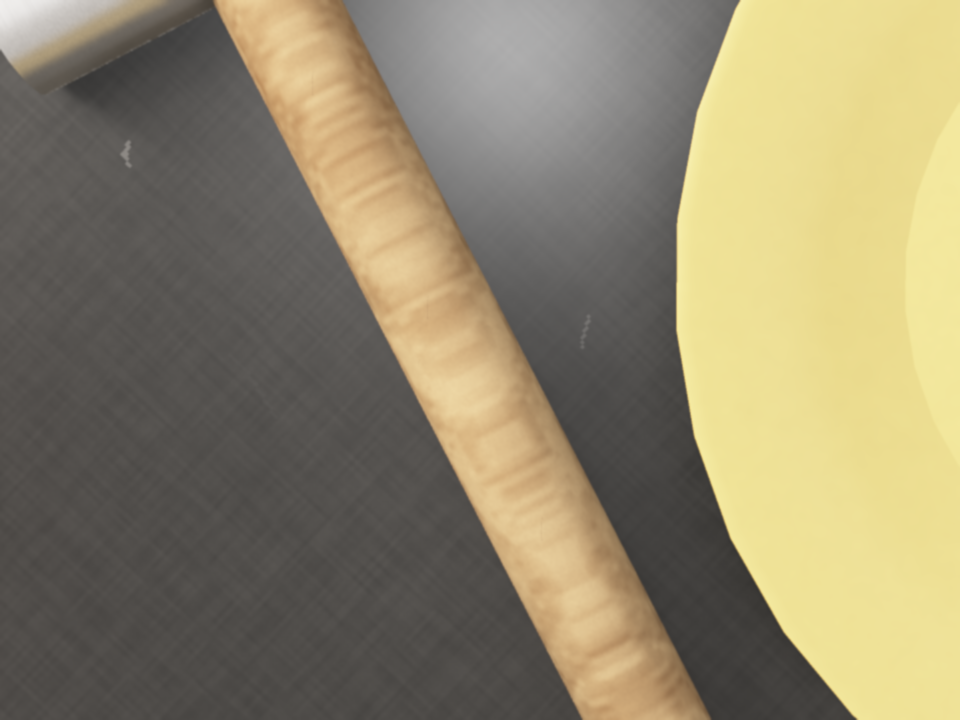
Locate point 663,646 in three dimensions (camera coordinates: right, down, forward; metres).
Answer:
(0.039, 0.061, 0.237)

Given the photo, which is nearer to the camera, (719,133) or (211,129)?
(719,133)

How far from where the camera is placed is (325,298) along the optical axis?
0.255 meters

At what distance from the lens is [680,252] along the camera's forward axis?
0.760 feet

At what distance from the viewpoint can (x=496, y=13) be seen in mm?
254

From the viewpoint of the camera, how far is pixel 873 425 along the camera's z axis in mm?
247

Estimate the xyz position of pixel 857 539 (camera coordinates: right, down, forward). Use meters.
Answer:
(0.082, 0.039, 0.242)

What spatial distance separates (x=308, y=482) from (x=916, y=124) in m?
0.159

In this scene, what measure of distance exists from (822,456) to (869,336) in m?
0.030

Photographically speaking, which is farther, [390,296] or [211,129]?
[211,129]

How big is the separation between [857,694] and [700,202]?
10.8 cm

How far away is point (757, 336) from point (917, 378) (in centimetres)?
4.3

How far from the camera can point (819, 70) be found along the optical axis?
23.9cm

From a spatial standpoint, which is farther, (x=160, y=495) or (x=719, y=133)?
(x=160, y=495)

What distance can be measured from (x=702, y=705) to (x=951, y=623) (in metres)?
0.058

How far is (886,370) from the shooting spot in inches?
9.80

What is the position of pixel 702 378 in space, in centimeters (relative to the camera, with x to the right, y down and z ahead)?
(4.6, 0.4, 23.2)

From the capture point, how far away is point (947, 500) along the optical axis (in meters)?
0.250

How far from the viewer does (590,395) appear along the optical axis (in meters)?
0.255

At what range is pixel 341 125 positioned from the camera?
22.9 centimetres

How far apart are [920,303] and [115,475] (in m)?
0.187
